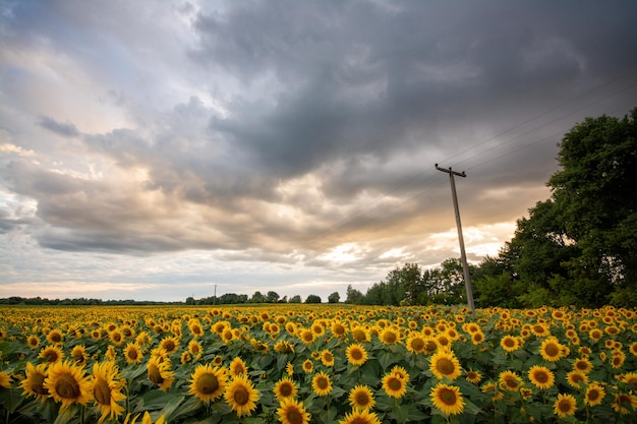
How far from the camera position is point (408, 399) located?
3.36 m

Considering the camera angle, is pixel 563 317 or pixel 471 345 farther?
pixel 563 317

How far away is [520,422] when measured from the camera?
11.0 ft

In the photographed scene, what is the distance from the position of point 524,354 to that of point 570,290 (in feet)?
104

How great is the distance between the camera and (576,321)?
27.5 feet

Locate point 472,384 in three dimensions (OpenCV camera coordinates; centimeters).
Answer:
(173, 194, 359)

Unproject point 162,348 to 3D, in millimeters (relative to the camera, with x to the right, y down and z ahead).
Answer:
(-1938, 1692, 3971)

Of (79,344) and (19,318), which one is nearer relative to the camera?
(79,344)

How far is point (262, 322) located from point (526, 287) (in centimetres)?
4279

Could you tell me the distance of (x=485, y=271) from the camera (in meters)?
64.7

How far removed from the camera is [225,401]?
7.64 feet

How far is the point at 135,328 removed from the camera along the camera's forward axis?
20.0 feet

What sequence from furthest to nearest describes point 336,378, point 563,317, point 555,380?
point 563,317 → point 555,380 → point 336,378

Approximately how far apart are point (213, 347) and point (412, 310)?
8152 millimetres

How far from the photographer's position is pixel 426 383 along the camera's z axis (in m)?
3.54

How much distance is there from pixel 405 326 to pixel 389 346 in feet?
10.8

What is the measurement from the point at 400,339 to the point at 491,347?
7.01 ft

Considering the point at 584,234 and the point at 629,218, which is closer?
the point at 629,218

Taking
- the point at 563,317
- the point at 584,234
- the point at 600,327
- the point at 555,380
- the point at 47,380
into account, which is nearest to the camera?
the point at 47,380

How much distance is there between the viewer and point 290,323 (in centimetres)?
580

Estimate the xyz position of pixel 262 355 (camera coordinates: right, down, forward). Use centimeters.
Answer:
(-77, 197, 439)

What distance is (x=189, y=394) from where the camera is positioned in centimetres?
225

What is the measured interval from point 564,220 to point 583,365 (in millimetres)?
28255
